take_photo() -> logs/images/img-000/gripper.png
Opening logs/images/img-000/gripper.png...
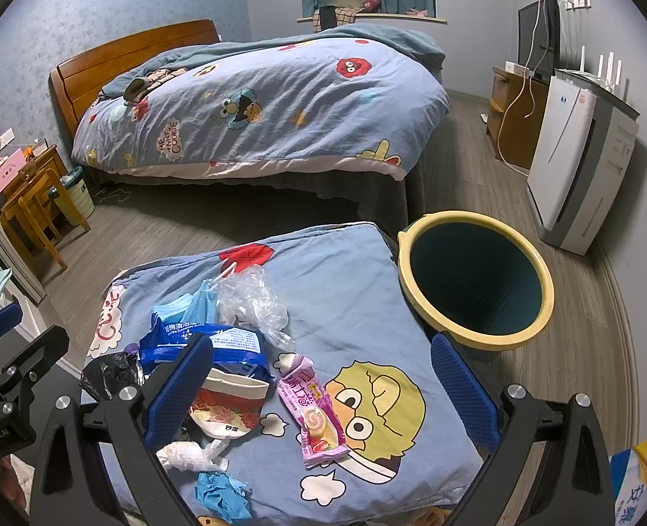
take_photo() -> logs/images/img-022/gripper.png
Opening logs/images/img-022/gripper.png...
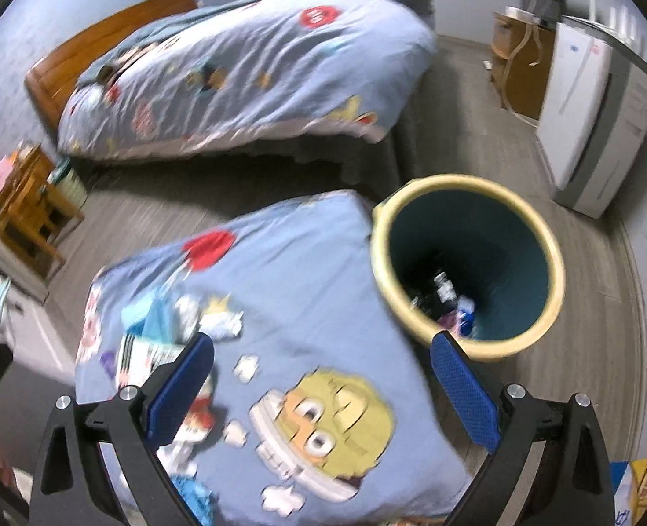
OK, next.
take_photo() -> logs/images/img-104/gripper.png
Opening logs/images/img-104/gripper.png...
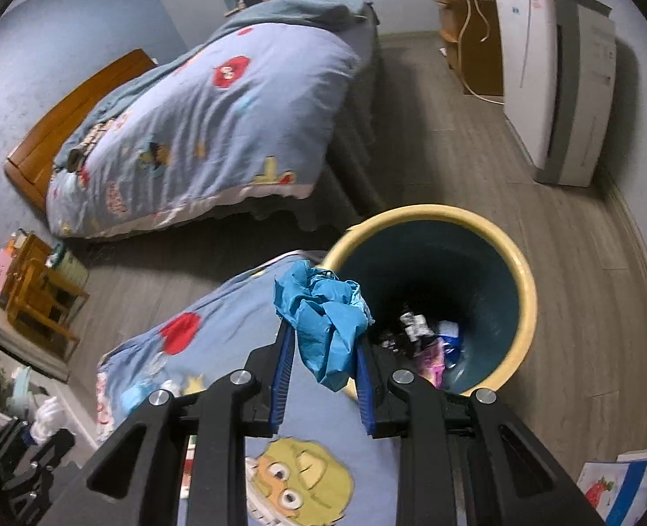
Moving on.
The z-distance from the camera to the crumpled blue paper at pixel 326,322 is 4.3in.
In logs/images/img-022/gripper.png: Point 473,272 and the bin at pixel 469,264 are 0.8in apart.
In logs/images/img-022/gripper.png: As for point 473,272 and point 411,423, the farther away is point 473,272.
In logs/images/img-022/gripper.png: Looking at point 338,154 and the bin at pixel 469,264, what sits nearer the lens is the bin at pixel 469,264.
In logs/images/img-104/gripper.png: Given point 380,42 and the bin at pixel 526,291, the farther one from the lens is point 380,42.
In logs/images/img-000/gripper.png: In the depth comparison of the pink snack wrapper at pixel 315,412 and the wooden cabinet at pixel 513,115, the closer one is the pink snack wrapper.
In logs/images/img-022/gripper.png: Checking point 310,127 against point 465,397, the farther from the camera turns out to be point 310,127.
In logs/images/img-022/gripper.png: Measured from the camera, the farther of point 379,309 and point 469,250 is point 469,250.
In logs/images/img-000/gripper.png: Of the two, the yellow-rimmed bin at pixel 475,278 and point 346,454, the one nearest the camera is point 346,454.
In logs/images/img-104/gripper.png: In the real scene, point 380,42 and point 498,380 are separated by 114.1in, point to point.
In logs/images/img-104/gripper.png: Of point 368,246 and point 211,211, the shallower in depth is point 368,246.
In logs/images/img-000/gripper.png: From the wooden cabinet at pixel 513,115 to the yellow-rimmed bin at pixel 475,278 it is 42.7in.
